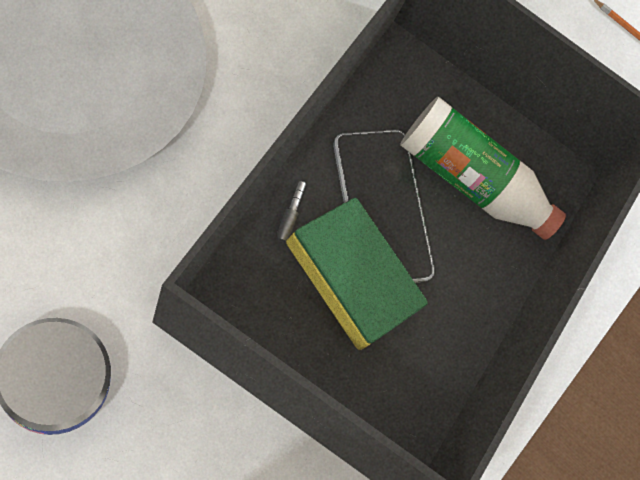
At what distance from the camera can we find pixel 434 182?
2.731 ft

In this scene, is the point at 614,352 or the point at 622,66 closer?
the point at 622,66

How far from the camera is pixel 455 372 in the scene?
2.562ft

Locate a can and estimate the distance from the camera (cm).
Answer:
(53, 376), 67.3 cm

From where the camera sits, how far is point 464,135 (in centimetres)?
78.6

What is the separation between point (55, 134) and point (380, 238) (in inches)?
11.32

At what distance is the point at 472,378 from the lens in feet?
2.568

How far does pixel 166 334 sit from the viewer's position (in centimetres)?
73.7

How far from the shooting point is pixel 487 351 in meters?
0.794

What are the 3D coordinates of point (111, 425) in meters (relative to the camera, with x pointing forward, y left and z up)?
(0.705, 0.162, -0.144)

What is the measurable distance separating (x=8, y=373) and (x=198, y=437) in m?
0.154

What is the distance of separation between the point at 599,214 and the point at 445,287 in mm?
146

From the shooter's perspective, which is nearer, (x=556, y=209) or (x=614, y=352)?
(x=556, y=209)

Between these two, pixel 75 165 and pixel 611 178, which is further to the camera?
pixel 611 178

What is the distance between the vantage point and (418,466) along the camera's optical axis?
62.9 centimetres

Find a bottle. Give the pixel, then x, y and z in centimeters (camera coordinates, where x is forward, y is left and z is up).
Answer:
(481,169), at (78.7, -14.0, 6.1)

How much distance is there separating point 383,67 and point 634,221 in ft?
0.930

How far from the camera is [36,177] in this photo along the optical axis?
28.58 inches

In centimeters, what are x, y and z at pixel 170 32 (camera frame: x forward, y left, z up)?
(80.5, 13.3, 18.4)
